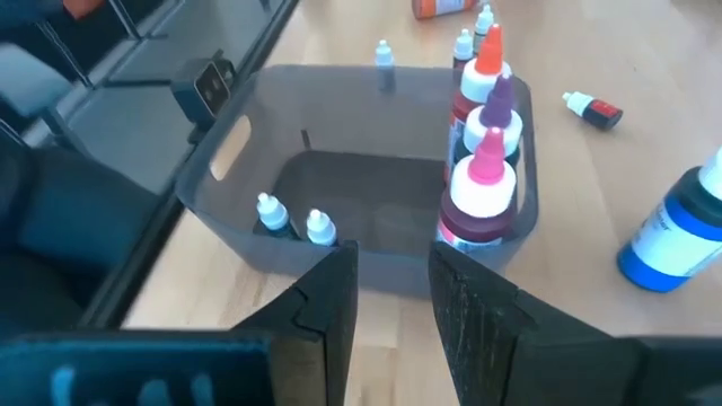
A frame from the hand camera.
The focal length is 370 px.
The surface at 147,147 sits 1.55 meters from the camera.
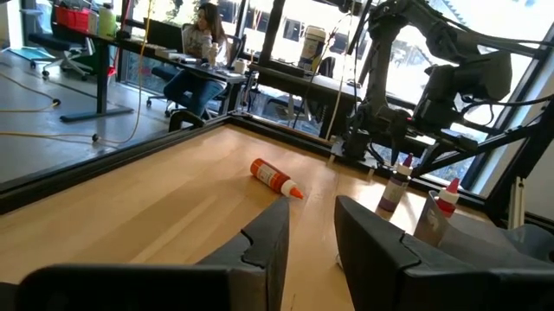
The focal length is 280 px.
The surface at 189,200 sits 0.40 meters from the camera.
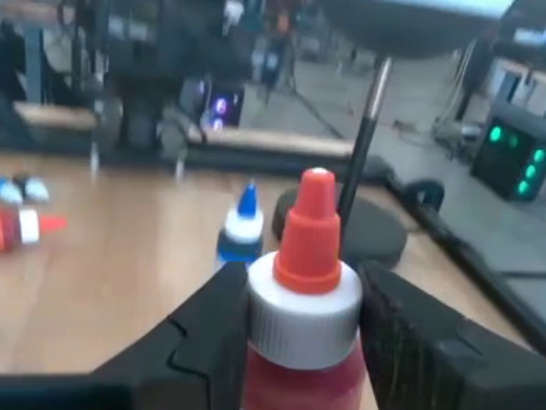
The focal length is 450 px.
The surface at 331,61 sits 3.77 meters from the camera.
